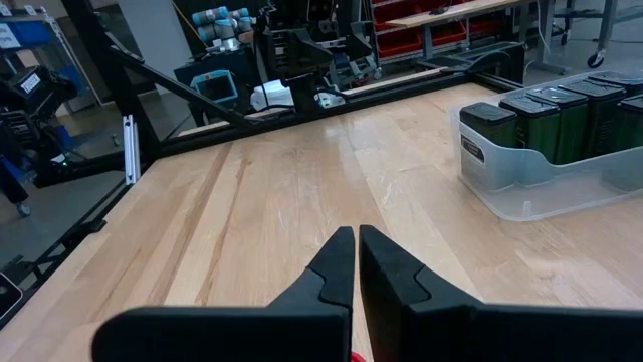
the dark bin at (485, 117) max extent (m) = 0.058
